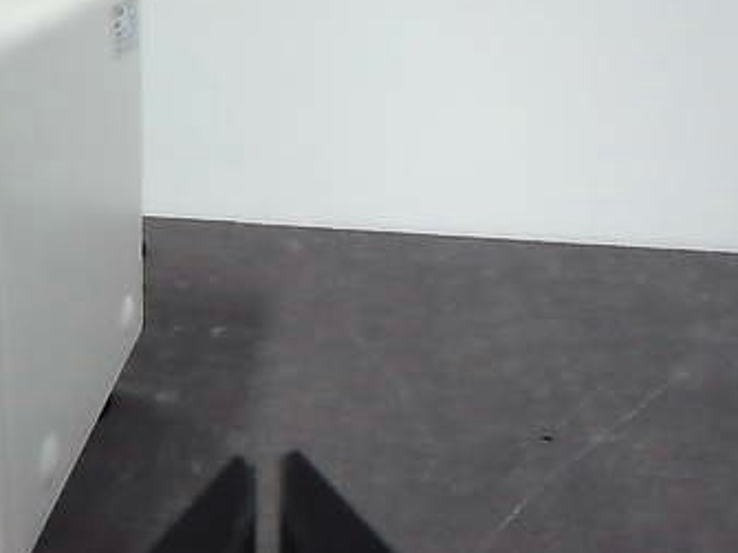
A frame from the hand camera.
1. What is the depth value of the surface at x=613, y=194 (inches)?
29.3in.
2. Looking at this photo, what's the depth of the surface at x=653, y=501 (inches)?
17.6in.
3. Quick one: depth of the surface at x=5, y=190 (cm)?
26.7cm.
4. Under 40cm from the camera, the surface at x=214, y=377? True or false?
False.
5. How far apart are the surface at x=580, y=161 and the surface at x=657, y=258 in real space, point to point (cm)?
8.9cm.
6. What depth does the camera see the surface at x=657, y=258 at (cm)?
74.2cm.
